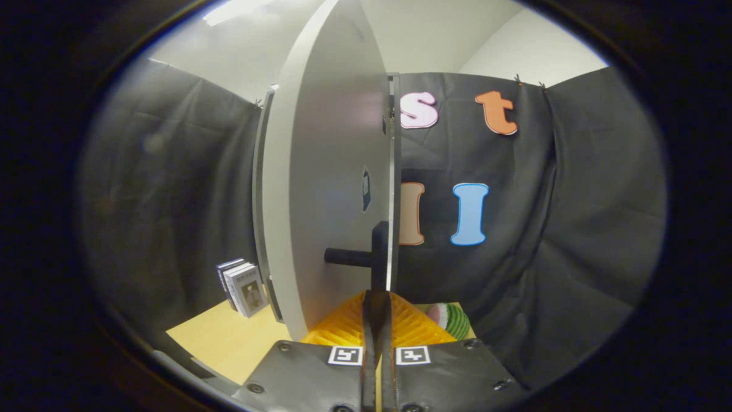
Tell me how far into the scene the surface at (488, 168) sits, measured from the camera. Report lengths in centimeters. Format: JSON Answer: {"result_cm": 72.2}
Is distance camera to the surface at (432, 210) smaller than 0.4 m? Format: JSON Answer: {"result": false}
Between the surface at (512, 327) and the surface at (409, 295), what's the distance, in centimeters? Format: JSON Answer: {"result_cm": 69.6}
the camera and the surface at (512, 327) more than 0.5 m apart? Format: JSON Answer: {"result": true}
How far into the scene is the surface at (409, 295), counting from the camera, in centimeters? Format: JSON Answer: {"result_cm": 87.3}
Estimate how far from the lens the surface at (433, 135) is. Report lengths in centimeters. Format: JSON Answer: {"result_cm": 78.6}
